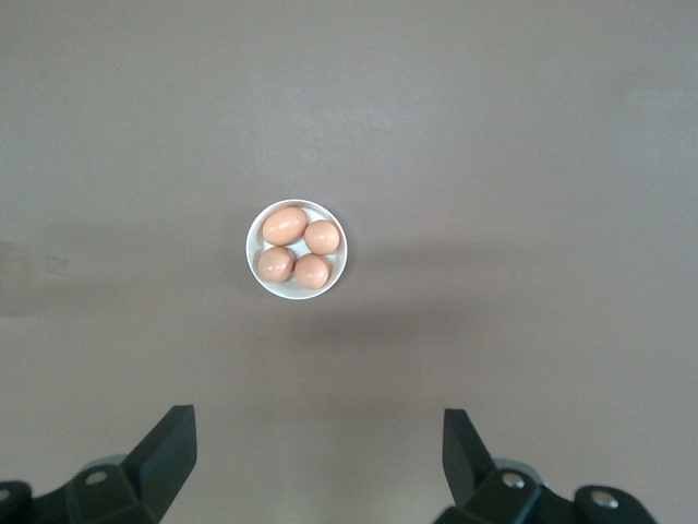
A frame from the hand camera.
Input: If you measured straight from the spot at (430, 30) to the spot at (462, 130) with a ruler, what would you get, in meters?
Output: About 0.122 m
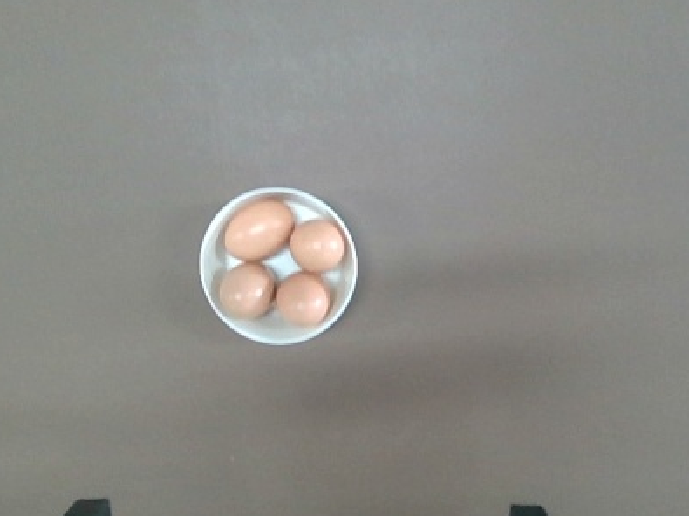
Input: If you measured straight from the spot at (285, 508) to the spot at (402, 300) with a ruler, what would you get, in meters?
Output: About 0.213 m
